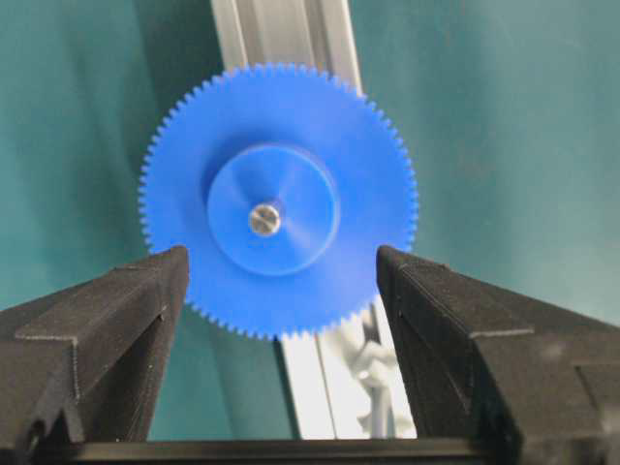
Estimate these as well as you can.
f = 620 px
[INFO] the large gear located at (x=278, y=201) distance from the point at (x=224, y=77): 6 cm
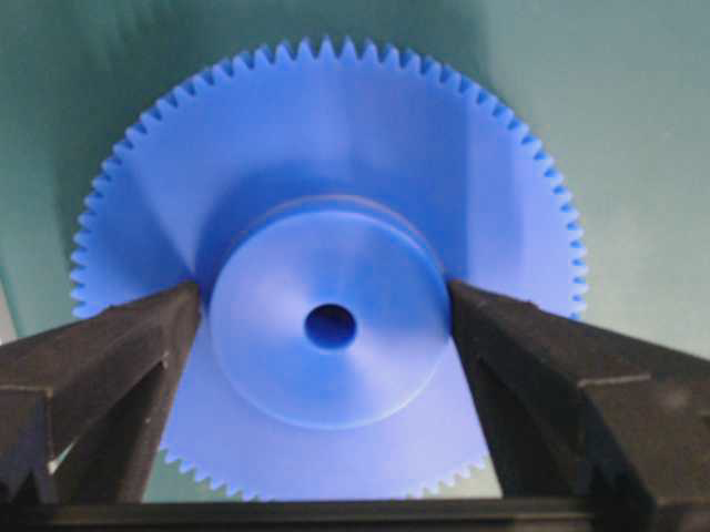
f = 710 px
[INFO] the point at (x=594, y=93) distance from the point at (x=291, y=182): 8 cm
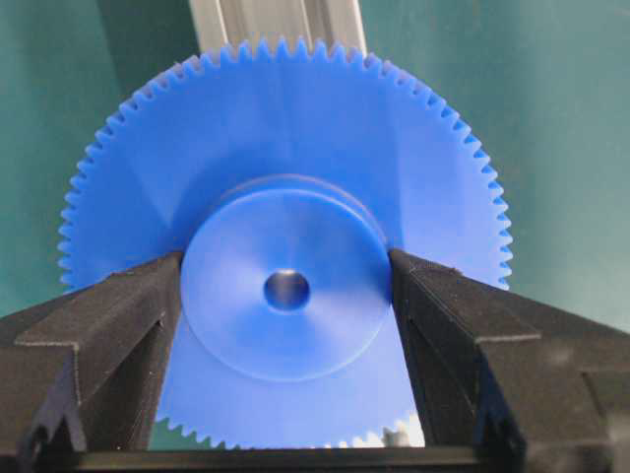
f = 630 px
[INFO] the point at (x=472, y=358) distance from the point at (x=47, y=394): 6 cm
